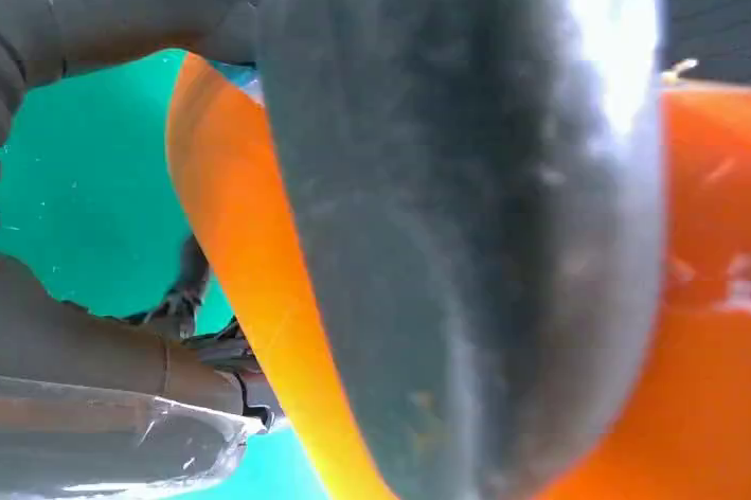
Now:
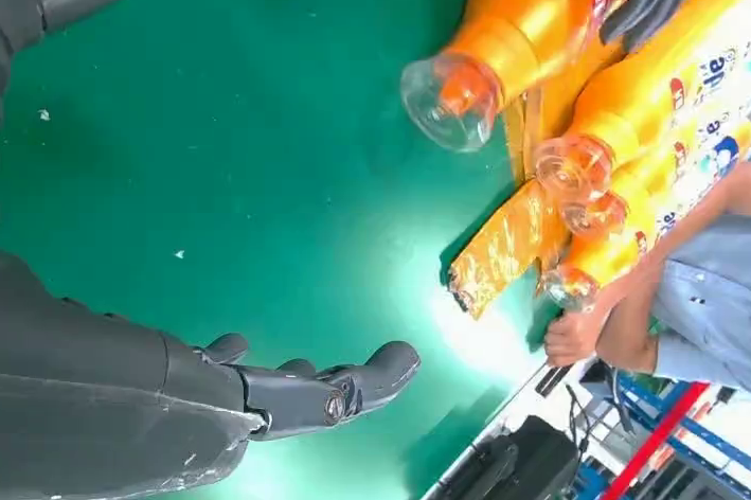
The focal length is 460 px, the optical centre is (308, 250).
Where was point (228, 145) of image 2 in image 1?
[52, 249]
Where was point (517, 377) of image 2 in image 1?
out of view
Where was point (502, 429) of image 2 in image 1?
out of view
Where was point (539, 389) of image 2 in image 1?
out of view
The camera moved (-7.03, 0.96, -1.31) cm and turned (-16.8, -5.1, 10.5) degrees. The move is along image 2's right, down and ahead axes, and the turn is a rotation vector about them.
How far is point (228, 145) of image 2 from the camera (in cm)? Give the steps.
Same point in image 1: (52, 249)
Lens distortion: small
With the camera's turn undone = (52, 249) rotated by (16.8, 5.1, -10.5) degrees = (88, 157)
Parallax in x = 88 - 228 = -140 px
Pixels from centre = 88 - 308 = -220 px
Depth = (focal length * move right - pixels from centre * move ahead) / parallax = (460 * (-7.03) - (-220) * (-1.31)) / (-140) = (-3233.8 - 288.2) / (-140) = -3522 / (-140) = 25.2 cm
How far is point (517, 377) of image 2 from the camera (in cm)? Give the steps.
Same point in image 1: out of view, so can't triangulate
Depth ≈ 74.9 cm
